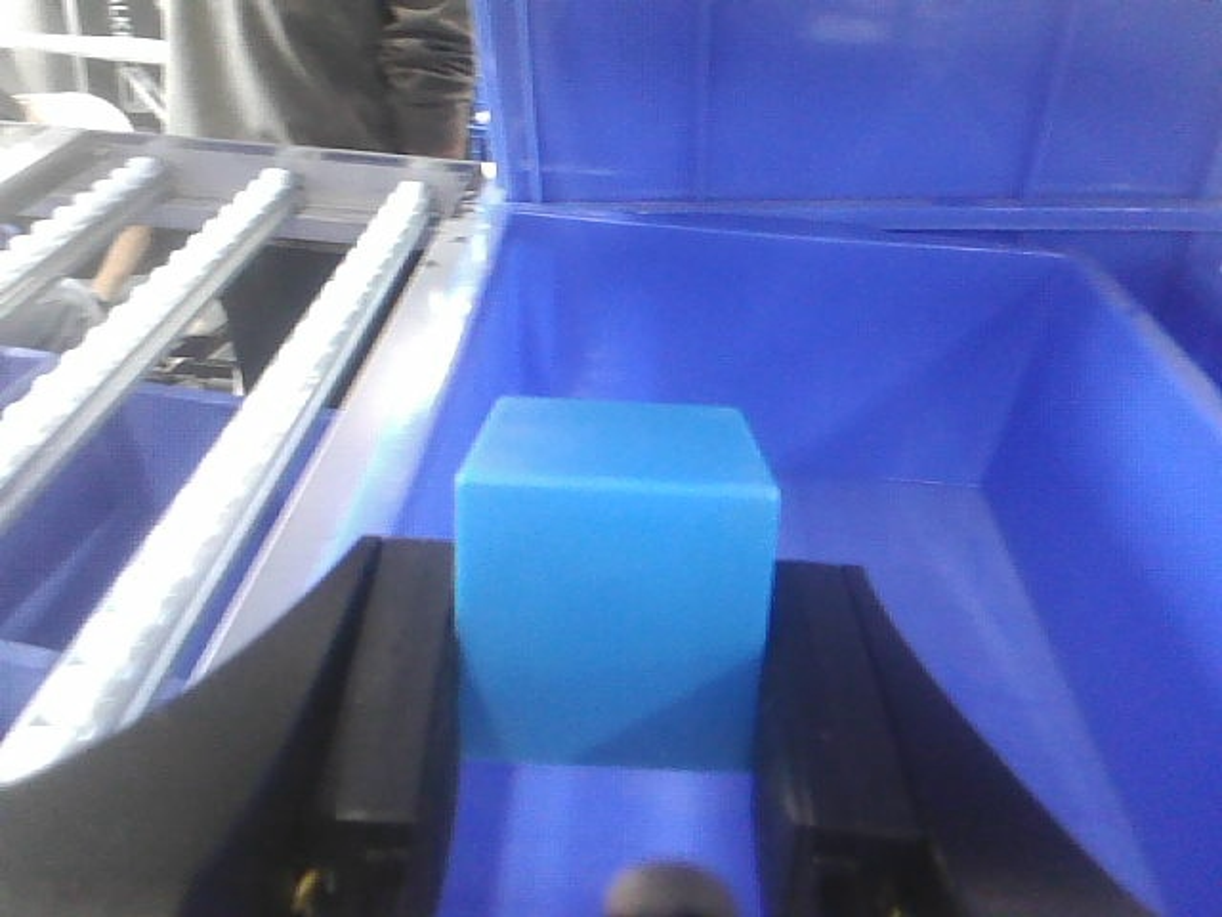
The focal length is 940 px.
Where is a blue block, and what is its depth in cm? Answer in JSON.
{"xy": [617, 533], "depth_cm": 9.8}
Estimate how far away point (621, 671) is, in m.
0.105
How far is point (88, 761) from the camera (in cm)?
7.1
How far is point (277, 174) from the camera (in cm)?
104.8
